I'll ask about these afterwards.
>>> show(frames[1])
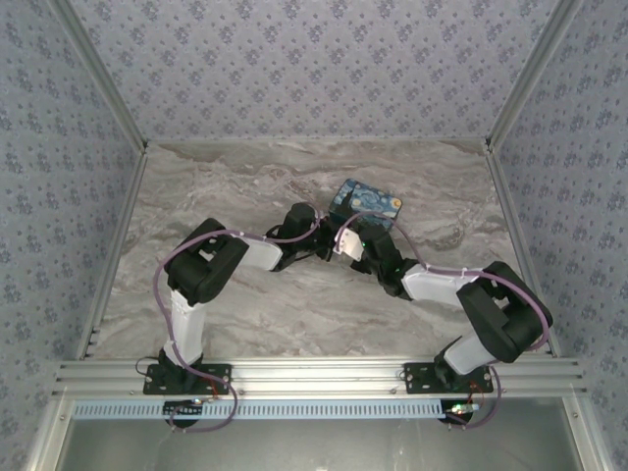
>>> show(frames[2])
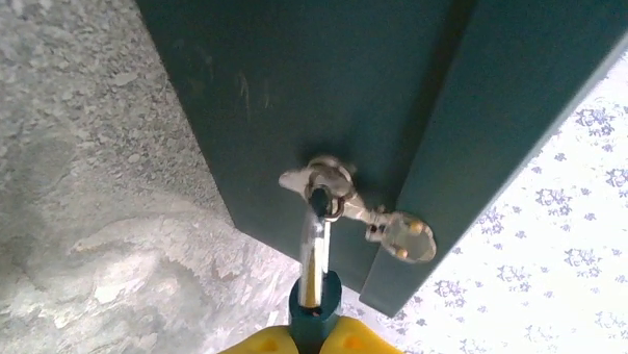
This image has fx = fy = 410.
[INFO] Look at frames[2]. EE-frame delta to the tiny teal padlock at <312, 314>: Right 1 mm, up 14 mm, back 4 mm
